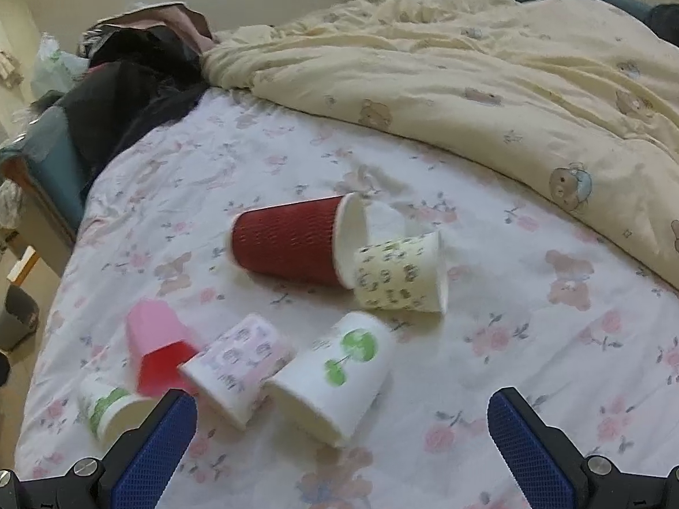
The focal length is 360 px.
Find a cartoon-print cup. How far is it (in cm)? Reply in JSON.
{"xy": [332, 384], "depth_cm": 21.2}
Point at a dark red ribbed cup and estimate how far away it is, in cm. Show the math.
Position in the image: (303, 241)
Opposite edges: (291, 281), (302, 201)
Size in the image = √((302 - 291)² + (281 - 201)²) = 81 px
Physical size ≈ 7.3 cm
Distance from the camera = focal length · physical size / size in the image = 360 · 7.3 / 81 = 32.4 cm
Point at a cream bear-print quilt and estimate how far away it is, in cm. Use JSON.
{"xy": [562, 95], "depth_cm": 37.9}
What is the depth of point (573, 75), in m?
0.393
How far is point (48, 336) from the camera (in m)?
0.343
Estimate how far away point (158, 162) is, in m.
0.558
